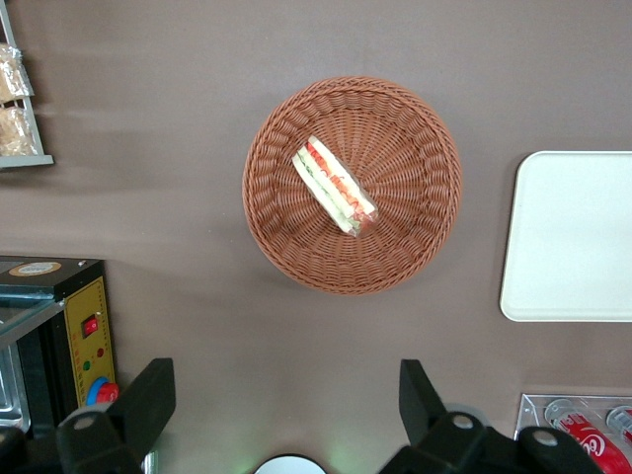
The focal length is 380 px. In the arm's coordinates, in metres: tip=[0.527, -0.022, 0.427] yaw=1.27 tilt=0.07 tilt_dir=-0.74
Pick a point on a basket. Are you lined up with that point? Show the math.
Basket: pixel (373, 123)
Spot straight below the gripper: (316, 214)
Offset right in the image ≈ 0.081 m
Offset up in the image ≈ 0.128 m
Image right, in the arm's axes = (cos(yaw), sin(yaw)) = (cos(1.27), sin(1.27)) = (0.296, 0.955)
Image up, in the arm's axes = (-sin(yaw), cos(yaw)) = (-0.955, 0.296)
Move = offset right × image right + offset up × image up = 0.081 × (0.296, 0.955) + 0.128 × (-0.955, 0.296) = (-0.098, 0.115) m
New position = tip + move = (0.527, -0.022) + (-0.098, 0.115) = (0.429, 0.093) m
Length of the move = √((-0.098)² + 0.115²) = 0.151 m
Lined up (within 0.02 m)? 0.151 ≥ 0.02, so no
